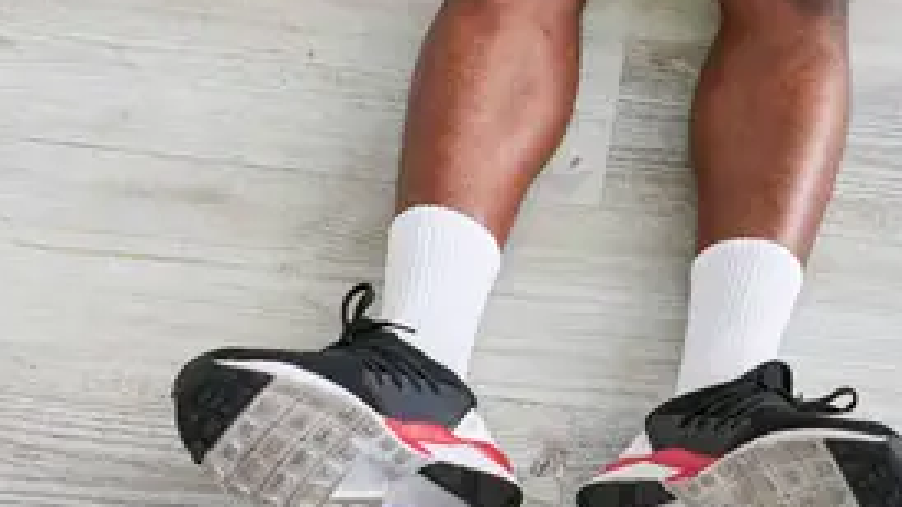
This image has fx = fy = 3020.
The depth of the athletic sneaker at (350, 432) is 8.1 ft.
